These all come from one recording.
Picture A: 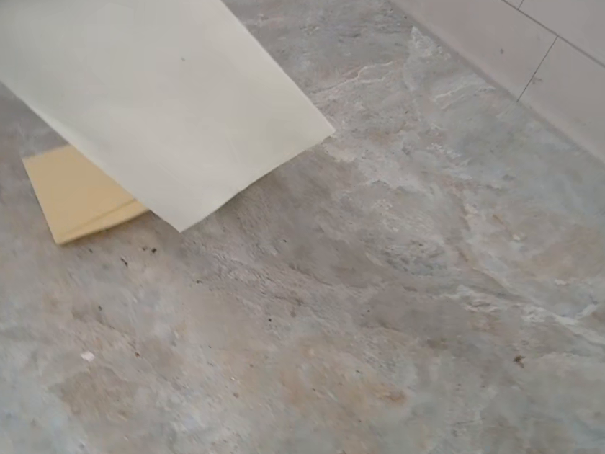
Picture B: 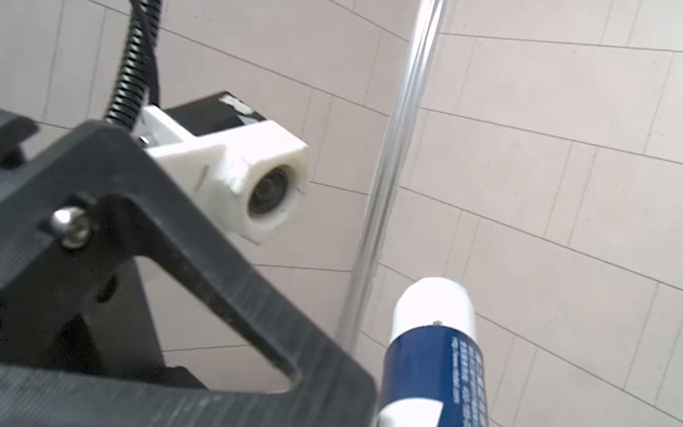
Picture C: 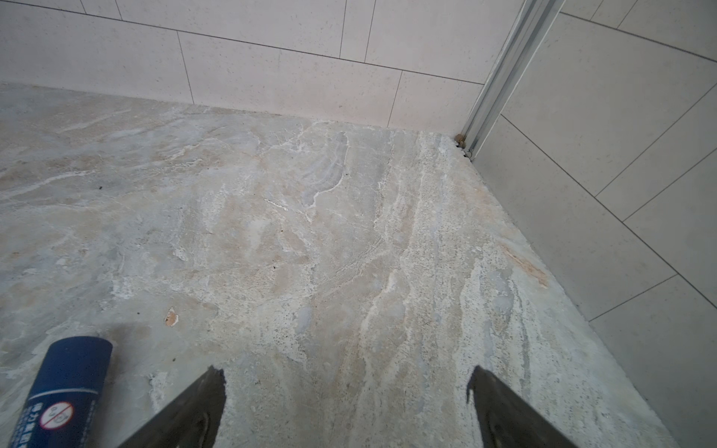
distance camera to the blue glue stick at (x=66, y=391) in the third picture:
11.9 cm
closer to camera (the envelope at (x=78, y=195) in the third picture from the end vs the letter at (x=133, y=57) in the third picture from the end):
The letter
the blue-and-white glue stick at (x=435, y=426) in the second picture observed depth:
9.9 cm
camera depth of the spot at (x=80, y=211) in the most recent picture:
20.9 cm
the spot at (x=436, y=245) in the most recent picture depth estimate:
25.6 cm
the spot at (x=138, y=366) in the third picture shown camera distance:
14.8 cm
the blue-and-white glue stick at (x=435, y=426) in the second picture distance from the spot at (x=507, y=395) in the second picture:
64.8 cm
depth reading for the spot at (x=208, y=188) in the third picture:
25.2 cm
